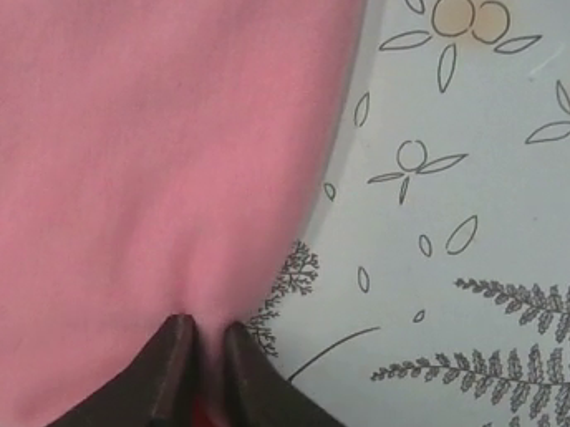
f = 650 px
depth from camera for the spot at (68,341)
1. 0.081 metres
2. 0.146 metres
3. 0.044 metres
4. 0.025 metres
2. 0.146 metres
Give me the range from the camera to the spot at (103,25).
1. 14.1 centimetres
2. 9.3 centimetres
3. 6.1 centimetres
1. 14.1 centimetres
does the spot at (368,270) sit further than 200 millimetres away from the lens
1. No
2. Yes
1. No
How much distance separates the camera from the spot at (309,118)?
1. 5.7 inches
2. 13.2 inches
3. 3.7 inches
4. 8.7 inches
1. 5.7 inches
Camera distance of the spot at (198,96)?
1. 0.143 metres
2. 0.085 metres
1. 0.143 metres
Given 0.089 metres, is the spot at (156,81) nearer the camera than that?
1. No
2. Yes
1. No
